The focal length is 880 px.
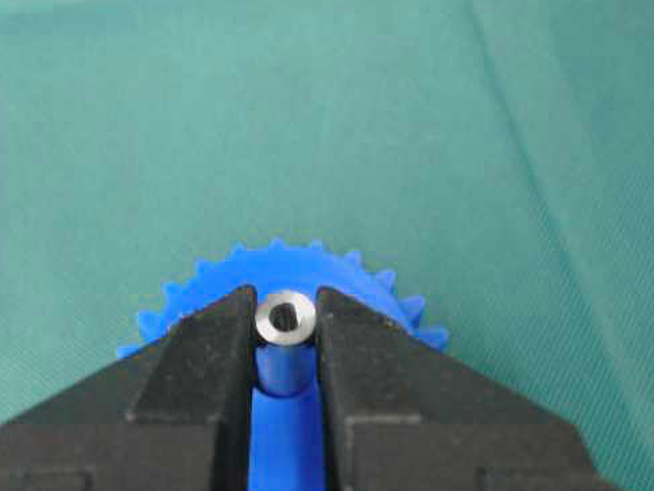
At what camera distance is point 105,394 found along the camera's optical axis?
10.0 cm

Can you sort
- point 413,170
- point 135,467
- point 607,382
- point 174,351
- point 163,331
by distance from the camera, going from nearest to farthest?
point 135,467, point 174,351, point 163,331, point 607,382, point 413,170

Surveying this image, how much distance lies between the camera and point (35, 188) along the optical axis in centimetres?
25.6

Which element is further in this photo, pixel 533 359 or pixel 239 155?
pixel 239 155

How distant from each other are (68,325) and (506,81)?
0.500ft

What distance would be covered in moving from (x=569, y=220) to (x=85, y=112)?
5.85 inches

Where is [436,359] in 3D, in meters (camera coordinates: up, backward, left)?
(-0.015, -0.115, -0.014)

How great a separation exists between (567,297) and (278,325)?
0.397ft

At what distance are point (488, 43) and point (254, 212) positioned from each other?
9.7 centimetres

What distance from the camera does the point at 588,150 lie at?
0.266m

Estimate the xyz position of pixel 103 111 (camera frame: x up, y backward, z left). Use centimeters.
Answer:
(4.2, -27.1, 6.9)

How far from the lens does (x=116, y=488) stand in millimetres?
81

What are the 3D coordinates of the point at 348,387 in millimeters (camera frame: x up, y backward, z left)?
(-18, -110, -3)

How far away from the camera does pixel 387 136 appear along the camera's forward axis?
0.878 feet

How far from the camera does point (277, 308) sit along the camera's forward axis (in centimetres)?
14.0

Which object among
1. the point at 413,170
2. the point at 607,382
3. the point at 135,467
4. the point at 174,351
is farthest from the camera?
the point at 413,170

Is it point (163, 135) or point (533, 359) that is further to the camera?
point (163, 135)

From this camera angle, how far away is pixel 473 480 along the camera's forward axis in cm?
8.4

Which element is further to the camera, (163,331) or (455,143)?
(455,143)

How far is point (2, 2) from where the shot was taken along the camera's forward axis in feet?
0.963

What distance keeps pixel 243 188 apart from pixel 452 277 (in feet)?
0.216

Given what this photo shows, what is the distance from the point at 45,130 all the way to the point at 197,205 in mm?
56

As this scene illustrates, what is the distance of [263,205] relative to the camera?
0.254m
